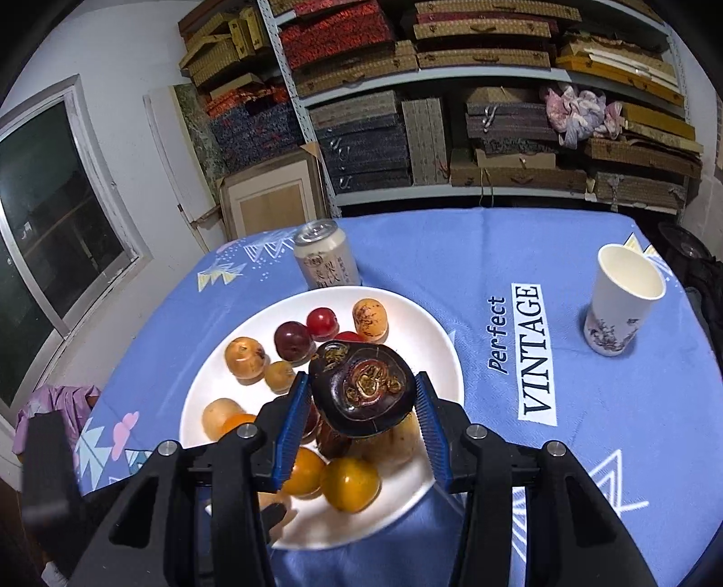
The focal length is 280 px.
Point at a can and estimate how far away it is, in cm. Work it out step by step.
Location: (322, 253)
Edges: (300, 265), (348, 248)
Apparent span = sqrt((348 - 300)^2 + (265 - 248)^2) = 51 px
True span: about 5.8 cm
Distance = focal length * true span / apparent span = 280 * 5.8 / 51 = 31.8 cm
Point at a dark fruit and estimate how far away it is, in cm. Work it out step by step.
Location: (362, 384)
Edges: (313, 394), (413, 378)
Apparent span = sqrt((413 - 313)^2 + (394 - 378)^2) = 101 px
True span: about 4.2 cm
Distance = focal length * true span / apparent span = 280 * 4.2 / 101 = 11.6 cm
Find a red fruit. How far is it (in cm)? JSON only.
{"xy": [322, 324], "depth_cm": 27.5}
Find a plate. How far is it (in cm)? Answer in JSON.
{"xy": [418, 337], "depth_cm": 23.9}
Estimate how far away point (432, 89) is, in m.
0.87
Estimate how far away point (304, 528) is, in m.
0.14
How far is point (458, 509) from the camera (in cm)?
14.4
